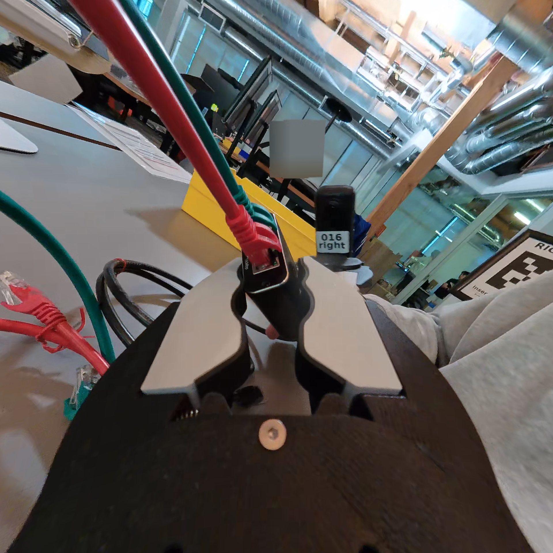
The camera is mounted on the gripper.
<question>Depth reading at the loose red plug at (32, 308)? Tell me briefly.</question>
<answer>5.0 inches.</answer>
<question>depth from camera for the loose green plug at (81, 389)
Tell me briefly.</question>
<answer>Close to 4.8 inches.</answer>
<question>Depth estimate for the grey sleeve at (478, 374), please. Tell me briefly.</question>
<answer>Estimated at 10.5 inches.</answer>
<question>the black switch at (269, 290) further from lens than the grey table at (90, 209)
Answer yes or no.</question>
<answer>No</answer>
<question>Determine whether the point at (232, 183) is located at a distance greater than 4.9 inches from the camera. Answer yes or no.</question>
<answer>No</answer>
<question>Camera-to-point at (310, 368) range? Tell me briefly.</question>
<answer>The depth is 2.8 inches.</answer>
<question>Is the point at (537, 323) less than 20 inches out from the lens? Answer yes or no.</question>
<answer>Yes</answer>
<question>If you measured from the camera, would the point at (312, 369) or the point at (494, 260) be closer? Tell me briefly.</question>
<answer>The point at (312, 369) is nearer.</answer>
